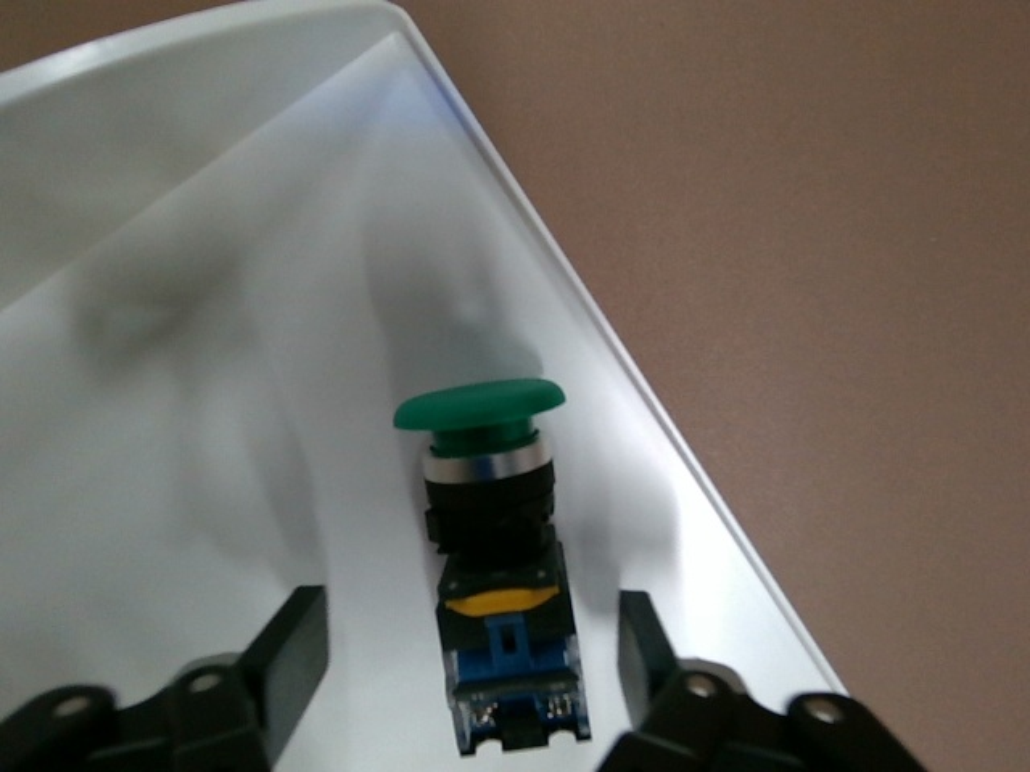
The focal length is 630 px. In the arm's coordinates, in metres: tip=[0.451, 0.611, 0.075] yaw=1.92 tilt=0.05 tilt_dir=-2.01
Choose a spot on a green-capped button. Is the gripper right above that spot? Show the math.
Green-capped button: pixel (473, 418)
Where the gripper would land: (478, 615)
Error right in the picture ≈ 0.003 m
Error up in the picture ≈ 0.055 m
Picture right, in the arm's axes = (cos(yaw), sin(yaw)) = (cos(1.92), sin(1.92)) = (-0.342, 0.940)
Picture up, in the arm's axes = (-sin(yaw), cos(yaw)) = (-0.940, -0.342)
Move = error right × picture right + error up × picture up = 0.003 × (-0.342, 0.940) + 0.055 × (-0.940, -0.342) = (-0.053, -0.016) m
New position = tip + move = (0.451, 0.611) + (-0.053, -0.016) = (0.398, 0.595) m
Distance to move = √((-0.053)² + (-0.016)²) = 0.055 m
Lined up (within 0.02 m)? 0.055 ≥ 0.02, so no
